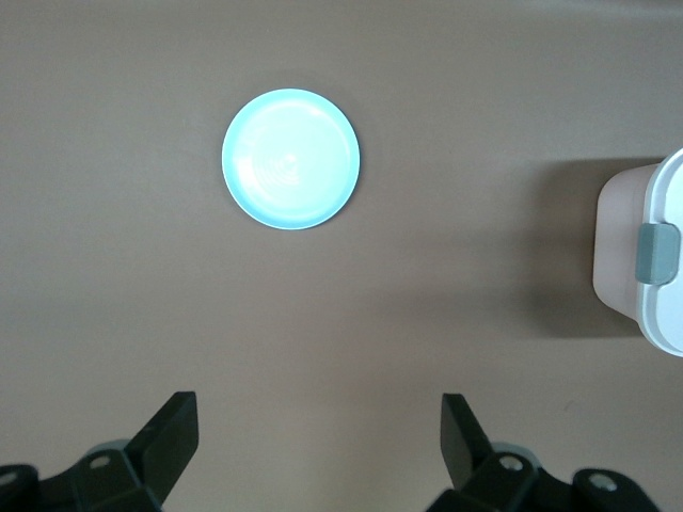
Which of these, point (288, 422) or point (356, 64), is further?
point (288, 422)

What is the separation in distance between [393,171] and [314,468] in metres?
0.468

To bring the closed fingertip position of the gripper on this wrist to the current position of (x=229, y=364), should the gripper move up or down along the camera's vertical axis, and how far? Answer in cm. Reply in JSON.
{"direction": "down", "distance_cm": 9.3}

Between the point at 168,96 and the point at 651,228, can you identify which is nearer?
the point at 651,228

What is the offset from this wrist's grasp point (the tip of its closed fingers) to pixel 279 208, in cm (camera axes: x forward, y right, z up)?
(41.2, -8.1, 13.5)

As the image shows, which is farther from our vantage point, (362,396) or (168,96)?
(362,396)

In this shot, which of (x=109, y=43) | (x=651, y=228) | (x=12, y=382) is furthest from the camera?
(x=12, y=382)

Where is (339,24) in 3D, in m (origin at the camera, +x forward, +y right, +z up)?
(0.546, -0.007, 0.315)

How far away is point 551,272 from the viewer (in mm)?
594

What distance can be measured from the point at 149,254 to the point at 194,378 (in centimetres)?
19.6

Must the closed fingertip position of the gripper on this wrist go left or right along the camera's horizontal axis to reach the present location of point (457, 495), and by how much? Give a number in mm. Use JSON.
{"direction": "right", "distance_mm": 34}

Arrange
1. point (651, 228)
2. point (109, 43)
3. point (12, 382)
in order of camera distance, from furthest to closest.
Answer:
point (12, 382) > point (109, 43) > point (651, 228)

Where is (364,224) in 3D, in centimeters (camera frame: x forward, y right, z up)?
(58.5, 2.7, 5.1)

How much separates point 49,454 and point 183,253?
391 mm

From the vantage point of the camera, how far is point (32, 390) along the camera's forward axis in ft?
2.051

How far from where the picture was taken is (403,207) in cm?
58.1

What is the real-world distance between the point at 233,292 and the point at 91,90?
33.8 centimetres

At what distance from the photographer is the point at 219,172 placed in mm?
576

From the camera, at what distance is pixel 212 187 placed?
0.579 meters

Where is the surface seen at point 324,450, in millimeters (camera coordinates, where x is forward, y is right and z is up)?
(637, -31, -294)

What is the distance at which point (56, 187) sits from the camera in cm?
58.0

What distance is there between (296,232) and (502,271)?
0.301 metres

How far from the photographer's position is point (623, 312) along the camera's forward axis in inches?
21.00

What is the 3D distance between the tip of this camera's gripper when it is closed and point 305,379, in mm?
473

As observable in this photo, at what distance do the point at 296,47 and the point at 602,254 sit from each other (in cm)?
49.8

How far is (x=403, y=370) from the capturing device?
0.617m

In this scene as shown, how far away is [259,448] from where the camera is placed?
637mm
